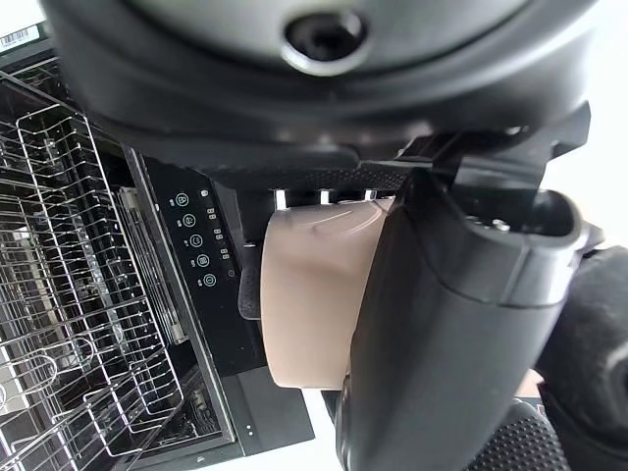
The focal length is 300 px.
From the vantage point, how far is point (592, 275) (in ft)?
0.250

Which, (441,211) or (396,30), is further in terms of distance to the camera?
(441,211)

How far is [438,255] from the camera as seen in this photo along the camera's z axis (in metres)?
0.065

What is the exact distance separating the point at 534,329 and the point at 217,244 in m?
0.368

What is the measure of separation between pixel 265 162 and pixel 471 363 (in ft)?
0.217

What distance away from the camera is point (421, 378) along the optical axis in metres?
0.075

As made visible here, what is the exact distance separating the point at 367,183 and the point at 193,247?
0.343 meters

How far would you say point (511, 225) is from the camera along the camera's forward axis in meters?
0.065

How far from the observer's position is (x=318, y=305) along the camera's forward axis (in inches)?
4.03

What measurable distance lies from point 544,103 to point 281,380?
106 millimetres

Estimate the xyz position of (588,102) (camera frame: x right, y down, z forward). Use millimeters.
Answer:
(53, -30, 61)

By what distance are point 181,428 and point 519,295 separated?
0.511 metres

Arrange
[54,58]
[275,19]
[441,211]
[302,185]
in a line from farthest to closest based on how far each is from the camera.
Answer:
[54,58] > [302,185] > [441,211] > [275,19]

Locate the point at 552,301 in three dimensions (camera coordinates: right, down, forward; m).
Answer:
(0.046, 0.011, 0.061)

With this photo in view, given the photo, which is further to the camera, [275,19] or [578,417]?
[578,417]

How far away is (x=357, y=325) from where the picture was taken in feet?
0.310

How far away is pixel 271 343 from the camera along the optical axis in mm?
105

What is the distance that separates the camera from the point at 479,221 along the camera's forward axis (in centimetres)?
6.3

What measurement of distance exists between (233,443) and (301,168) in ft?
1.559

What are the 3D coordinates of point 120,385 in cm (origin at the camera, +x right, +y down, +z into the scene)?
(-29.8, 19.7, 42.5)

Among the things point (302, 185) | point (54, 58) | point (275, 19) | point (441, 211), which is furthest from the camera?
point (54, 58)

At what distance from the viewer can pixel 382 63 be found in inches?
1.85

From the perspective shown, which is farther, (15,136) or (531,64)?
(15,136)
